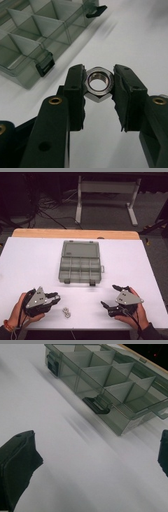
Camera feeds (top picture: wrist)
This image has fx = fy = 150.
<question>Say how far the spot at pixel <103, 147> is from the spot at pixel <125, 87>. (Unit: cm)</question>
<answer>8.2 centimeters</answer>
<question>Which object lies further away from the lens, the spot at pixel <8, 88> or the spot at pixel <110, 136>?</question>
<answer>The spot at pixel <8, 88></answer>
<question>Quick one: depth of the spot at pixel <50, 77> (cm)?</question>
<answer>20.9 centimeters</answer>
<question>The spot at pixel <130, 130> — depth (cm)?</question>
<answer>8.7 centimeters</answer>
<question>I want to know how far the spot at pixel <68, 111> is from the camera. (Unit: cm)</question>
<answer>7.1 centimeters</answer>
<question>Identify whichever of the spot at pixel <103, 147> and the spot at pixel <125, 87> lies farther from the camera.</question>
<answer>The spot at pixel <103, 147></answer>
